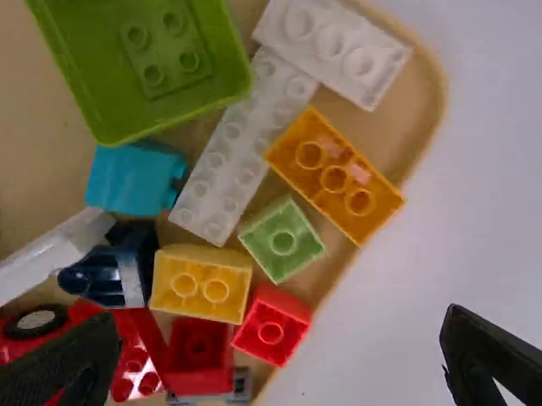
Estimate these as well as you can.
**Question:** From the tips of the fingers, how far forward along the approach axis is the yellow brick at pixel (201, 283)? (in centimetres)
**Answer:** 6.2

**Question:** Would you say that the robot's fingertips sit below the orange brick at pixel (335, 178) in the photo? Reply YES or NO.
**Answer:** YES

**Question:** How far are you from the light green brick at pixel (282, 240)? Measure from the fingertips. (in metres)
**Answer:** 0.070

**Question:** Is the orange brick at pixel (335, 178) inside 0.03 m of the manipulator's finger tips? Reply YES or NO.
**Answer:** NO

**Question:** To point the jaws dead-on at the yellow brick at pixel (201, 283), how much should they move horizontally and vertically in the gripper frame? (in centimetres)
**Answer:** left by 3.9, then down by 3.6

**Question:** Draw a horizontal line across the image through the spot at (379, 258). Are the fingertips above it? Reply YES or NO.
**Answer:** NO

